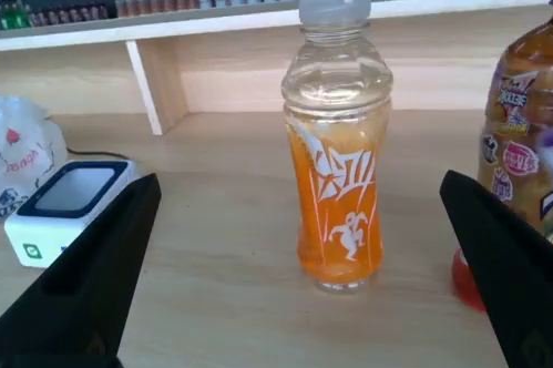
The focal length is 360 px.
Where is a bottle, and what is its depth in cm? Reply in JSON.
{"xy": [336, 89], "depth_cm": 20.7}
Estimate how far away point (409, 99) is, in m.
0.543
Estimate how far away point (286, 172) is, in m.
0.424
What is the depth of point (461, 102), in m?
0.524
